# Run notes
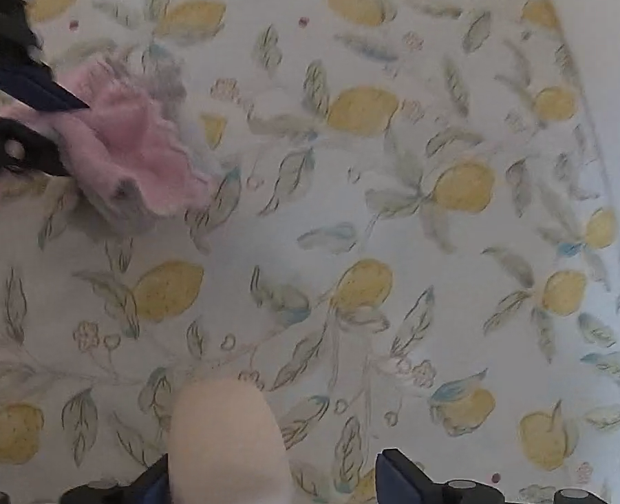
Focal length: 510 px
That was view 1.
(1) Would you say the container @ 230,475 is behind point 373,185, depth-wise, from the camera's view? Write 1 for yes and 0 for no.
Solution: 0
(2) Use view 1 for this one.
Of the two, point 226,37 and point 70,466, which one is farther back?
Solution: Point 226,37
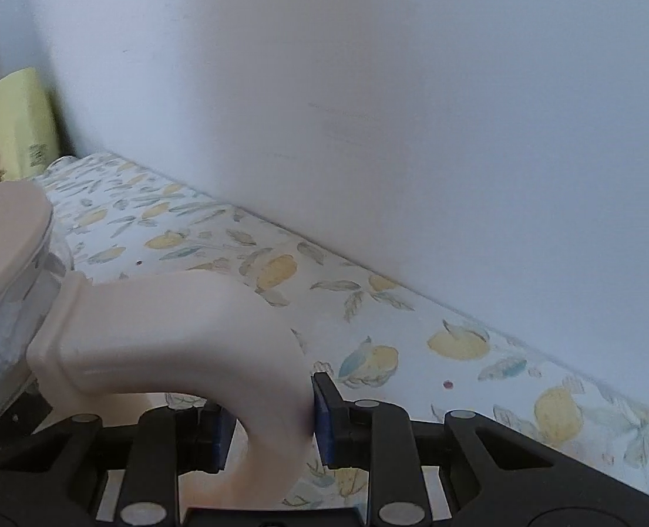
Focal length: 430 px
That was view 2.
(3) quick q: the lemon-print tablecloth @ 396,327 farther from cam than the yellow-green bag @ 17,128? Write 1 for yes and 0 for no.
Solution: 0
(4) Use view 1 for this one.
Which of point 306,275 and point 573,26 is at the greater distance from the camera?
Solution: Point 573,26
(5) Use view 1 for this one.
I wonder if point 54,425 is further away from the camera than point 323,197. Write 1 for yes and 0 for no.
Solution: 0
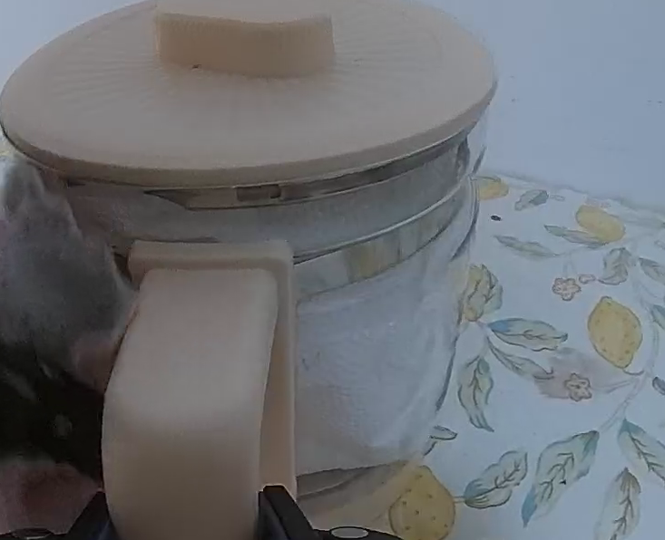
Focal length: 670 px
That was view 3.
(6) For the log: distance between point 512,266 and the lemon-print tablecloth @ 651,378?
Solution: 10.4cm
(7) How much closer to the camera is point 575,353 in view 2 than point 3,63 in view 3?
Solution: 30.2cm
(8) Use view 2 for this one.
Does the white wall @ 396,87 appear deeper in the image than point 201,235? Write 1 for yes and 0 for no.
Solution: 0
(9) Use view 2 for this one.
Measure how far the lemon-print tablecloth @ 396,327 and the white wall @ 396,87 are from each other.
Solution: 16.1cm
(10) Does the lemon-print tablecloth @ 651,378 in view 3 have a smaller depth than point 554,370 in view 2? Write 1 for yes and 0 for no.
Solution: 0
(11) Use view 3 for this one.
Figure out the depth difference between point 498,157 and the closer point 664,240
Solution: 6.1cm
